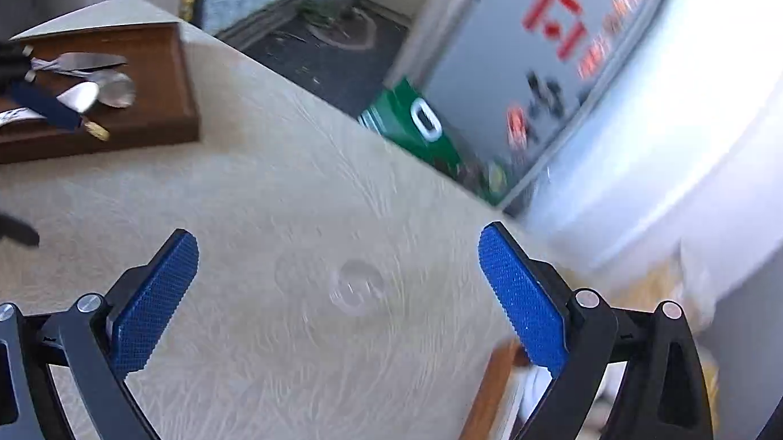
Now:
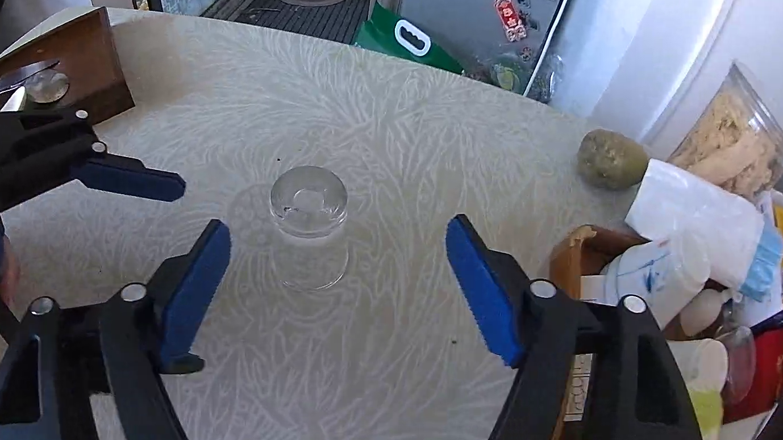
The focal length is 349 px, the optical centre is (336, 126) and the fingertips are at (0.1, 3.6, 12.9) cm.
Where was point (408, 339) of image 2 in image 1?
[385, 385]
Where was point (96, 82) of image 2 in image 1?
[167, 107]
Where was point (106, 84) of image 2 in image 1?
[177, 115]
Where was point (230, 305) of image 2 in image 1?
[266, 336]
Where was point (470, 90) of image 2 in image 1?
[469, 206]
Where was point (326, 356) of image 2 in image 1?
[329, 385]
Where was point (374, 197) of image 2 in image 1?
[382, 280]
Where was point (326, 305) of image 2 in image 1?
[336, 350]
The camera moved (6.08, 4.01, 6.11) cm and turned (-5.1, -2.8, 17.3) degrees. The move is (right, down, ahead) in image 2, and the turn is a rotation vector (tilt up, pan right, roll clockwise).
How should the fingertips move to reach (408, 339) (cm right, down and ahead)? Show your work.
Same point in image 1: (385, 385)
Lens distortion: too large to triangulate
Estimated depth: about 15.4 cm
Right of the camera: about 3.7 cm
Down from the camera: about 11.1 cm
From the fingertips = (right, down, depth) - fingertips = (3.7, 11.1, 15.4) - (0.1, 3.6, 12.9) = (3.6, 7.5, 2.5) cm
Would the fingertips close on that exact spot? no
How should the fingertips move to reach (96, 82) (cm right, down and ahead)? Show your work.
Same point in image 1: (167, 107)
Lens distortion: too large to triangulate
Estimated depth: about 26.2 cm
Right of the camera: about -22.0 cm
Down from the camera: about -4.1 cm
From the fingertips = (right, down, depth) - fingertips = (-22.0, -4.1, 26.2) - (0.1, 3.6, 12.9) = (-22.1, -7.7, 13.3) cm
Would the fingertips close on that exact spot? no
